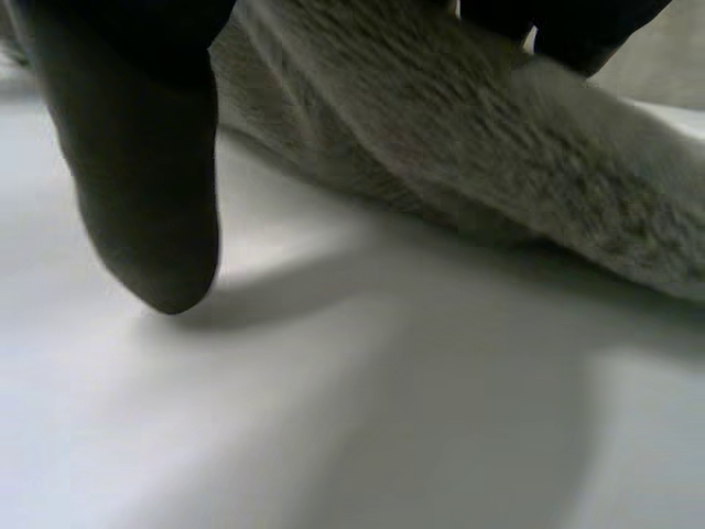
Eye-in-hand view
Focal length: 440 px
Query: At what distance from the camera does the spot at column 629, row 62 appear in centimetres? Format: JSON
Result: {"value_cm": 52.8}
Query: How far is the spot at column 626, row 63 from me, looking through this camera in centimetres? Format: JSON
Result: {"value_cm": 53.1}
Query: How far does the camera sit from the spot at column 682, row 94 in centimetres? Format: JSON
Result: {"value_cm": 50.6}
